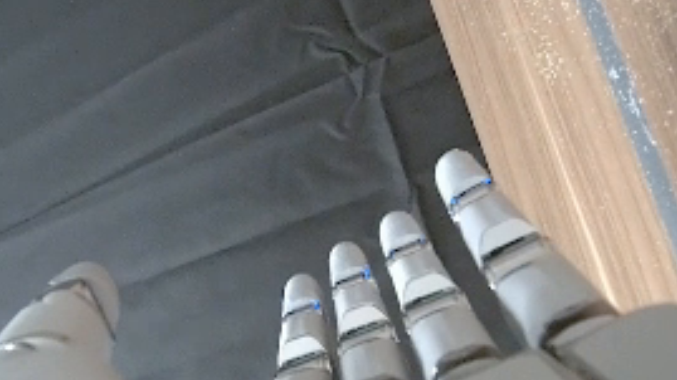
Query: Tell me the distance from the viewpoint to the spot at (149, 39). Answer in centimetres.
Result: approximately 58.0 centimetres
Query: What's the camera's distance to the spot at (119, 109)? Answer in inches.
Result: approximately 22.4 inches
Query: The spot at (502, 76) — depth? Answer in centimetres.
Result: approximately 41.3 centimetres
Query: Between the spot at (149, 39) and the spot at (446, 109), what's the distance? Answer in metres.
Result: approximately 0.306 metres
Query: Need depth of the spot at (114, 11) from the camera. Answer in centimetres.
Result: approximately 59.0 centimetres
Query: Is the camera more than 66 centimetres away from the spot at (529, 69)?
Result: no
